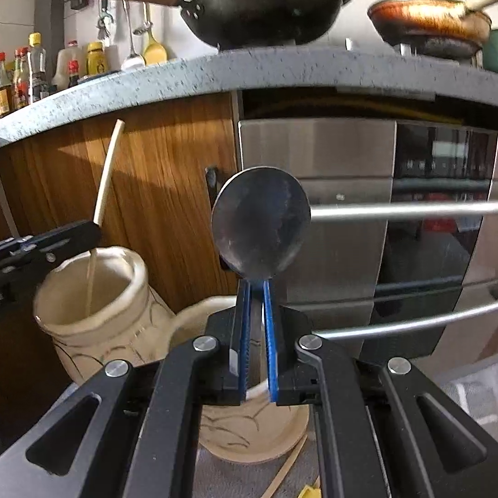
need width of the metal spoon at (261, 212)
I need it in cm.
Approximately 4.4 centimeters.
Estimate the true distance between the metal spoon at (261, 212) and the yellow utensil at (154, 54). I need it in cm.
Approximately 86.6 centimeters.
